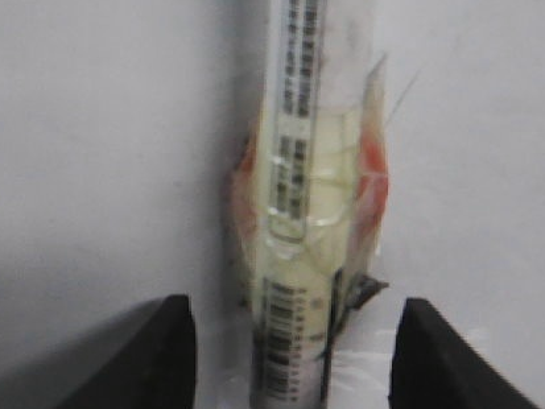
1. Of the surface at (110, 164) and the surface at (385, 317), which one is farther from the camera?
surface at (385, 317)
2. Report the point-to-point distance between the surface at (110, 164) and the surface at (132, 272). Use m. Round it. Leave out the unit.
0.02
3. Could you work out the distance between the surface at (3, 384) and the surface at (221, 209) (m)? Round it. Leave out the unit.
0.05
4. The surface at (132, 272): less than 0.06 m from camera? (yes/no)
No.
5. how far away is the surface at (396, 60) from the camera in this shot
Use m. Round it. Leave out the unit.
0.12
